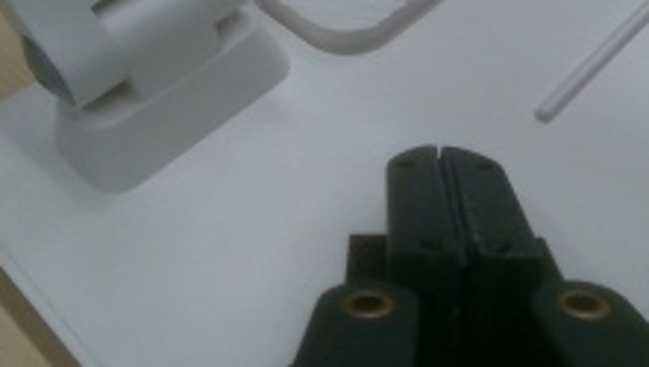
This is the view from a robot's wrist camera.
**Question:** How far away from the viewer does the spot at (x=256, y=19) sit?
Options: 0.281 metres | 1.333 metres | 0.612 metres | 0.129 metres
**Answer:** 0.129 metres

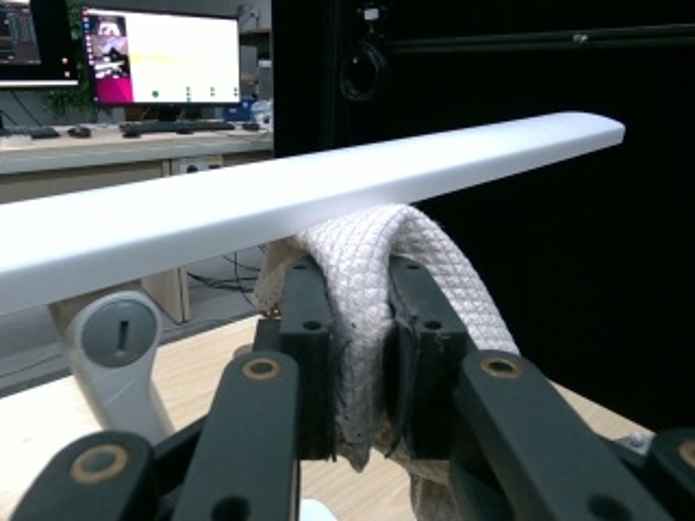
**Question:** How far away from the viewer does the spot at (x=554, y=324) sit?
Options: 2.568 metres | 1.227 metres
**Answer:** 1.227 metres

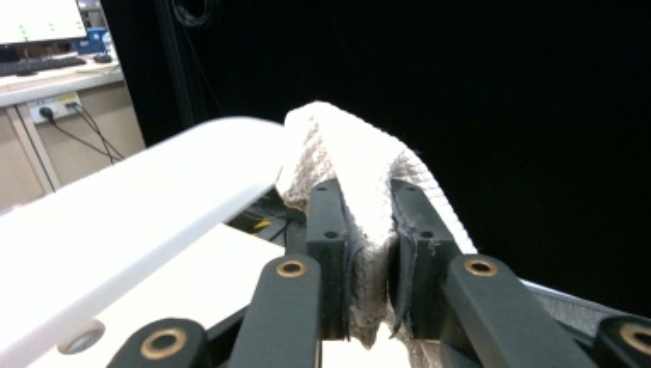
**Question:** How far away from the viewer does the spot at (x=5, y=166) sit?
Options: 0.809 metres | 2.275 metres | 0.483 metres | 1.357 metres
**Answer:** 1.357 metres

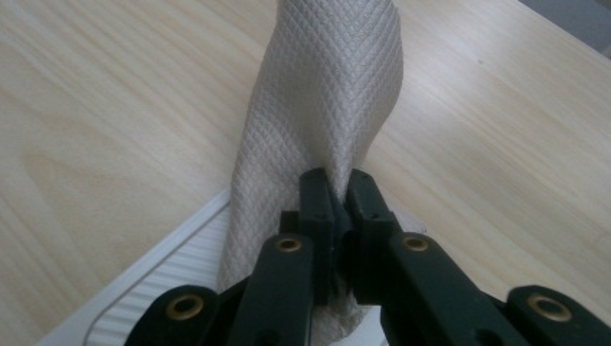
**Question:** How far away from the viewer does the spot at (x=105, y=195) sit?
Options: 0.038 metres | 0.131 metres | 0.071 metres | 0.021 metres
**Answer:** 0.131 metres

